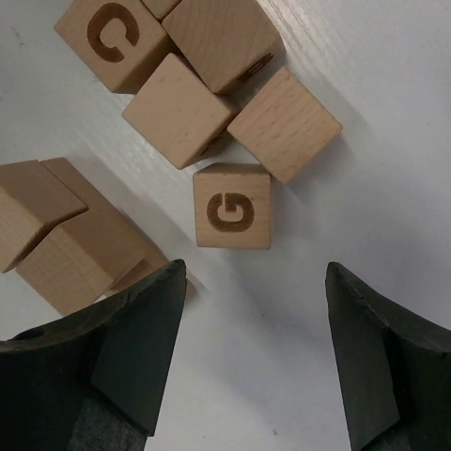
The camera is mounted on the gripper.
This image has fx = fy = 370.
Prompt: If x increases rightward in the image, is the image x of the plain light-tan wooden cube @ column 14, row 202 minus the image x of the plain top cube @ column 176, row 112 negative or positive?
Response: negative

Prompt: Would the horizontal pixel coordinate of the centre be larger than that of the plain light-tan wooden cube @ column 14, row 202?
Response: yes

